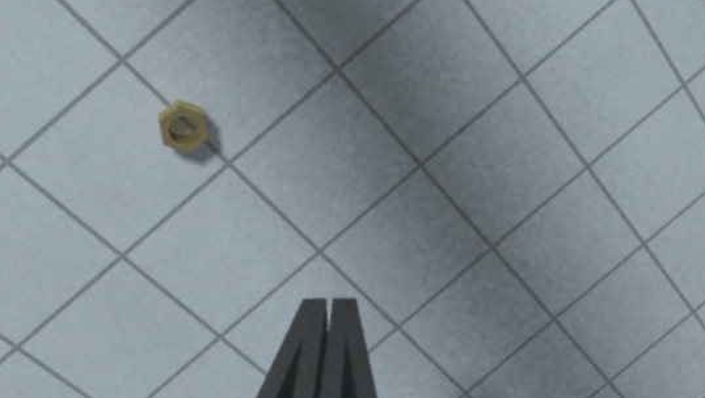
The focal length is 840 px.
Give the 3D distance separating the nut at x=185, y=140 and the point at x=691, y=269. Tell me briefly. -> It's about 15.0 centimeters.
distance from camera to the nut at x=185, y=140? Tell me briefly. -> Looks like 18.7 centimeters.
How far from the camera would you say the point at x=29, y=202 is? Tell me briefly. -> 18.8 centimeters, roughly.
